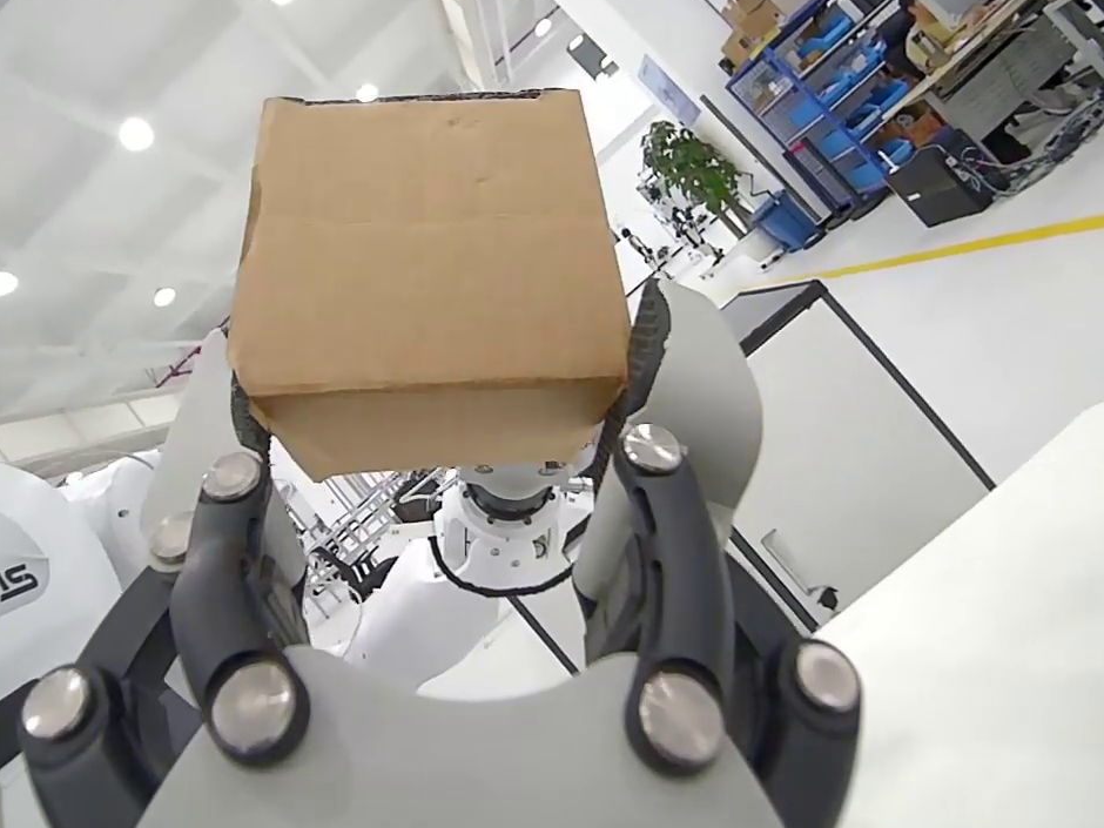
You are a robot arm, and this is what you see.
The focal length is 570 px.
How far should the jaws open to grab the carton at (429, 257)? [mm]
77
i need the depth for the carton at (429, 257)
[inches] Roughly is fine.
5
